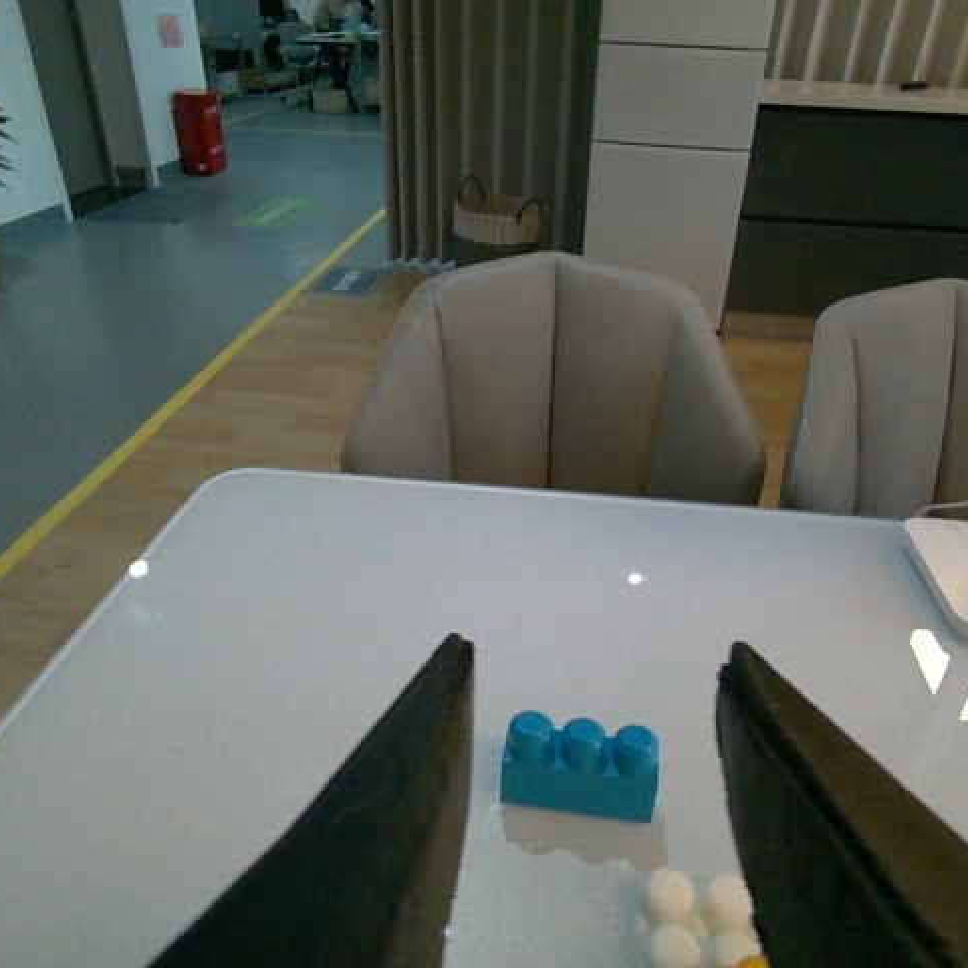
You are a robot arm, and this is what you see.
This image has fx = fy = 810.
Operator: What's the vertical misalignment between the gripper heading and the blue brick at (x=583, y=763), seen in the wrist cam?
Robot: down by 30 centimetres
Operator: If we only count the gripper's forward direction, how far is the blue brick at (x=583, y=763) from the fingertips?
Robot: 25 centimetres
